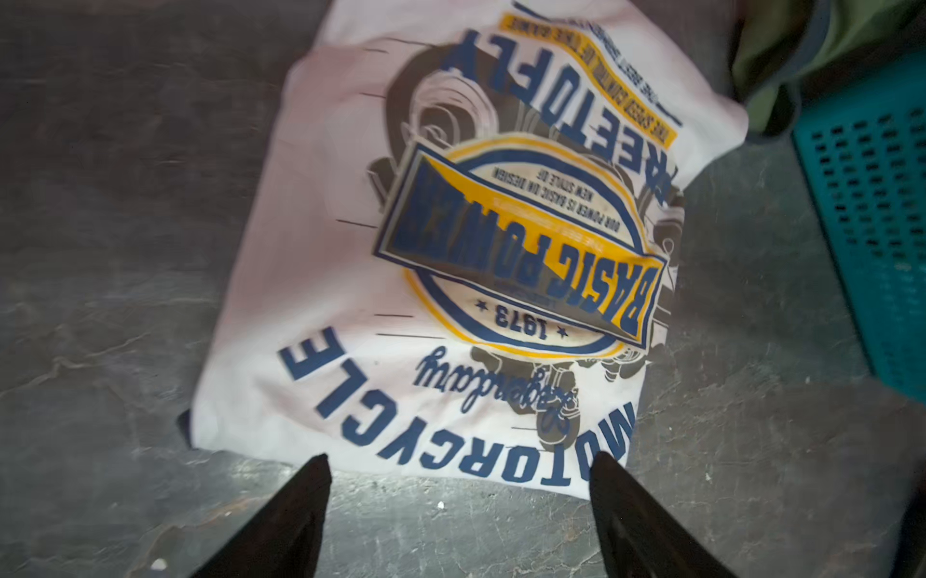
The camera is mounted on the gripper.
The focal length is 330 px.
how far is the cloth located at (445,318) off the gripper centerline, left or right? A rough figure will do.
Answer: Left 6 mm.
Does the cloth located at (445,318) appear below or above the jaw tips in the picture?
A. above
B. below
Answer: A
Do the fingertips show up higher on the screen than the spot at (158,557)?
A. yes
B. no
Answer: A
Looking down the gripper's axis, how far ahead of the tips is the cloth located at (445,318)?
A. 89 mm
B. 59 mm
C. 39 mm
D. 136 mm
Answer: A
